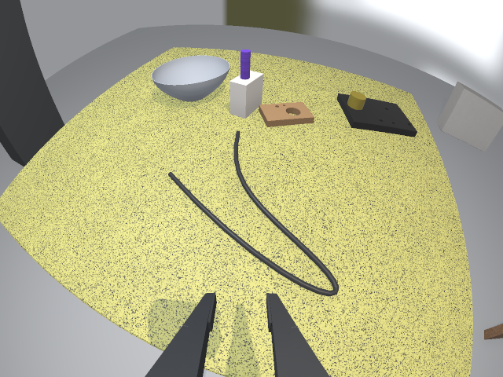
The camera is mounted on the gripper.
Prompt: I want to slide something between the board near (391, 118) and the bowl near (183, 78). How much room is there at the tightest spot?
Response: Approx. 9 in.

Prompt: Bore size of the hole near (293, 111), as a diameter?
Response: Approx. 1 in.

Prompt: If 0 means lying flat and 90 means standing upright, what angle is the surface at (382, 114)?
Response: Approx. 0 degrees.

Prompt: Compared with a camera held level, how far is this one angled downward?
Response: Approx. 51 degrees.

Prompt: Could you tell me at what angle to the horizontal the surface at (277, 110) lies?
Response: Approx. 1 degree.

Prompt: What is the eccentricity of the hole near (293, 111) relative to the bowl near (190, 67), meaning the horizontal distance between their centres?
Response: Approx. 8 in.

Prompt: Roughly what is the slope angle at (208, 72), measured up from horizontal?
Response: Approx. 49 degrees.

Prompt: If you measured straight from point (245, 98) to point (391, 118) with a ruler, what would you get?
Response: Approx. 12 in.

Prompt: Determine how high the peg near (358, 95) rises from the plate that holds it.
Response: Approx. 1 in.

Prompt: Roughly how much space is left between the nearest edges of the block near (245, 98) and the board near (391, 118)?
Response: Approx. 7 in.

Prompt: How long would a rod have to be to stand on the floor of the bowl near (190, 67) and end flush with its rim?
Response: Approx. 2 in.

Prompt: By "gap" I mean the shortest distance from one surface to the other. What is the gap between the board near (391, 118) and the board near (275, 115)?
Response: Approx. 3 in.

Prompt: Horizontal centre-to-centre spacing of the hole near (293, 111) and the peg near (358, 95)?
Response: Approx. 6 in.

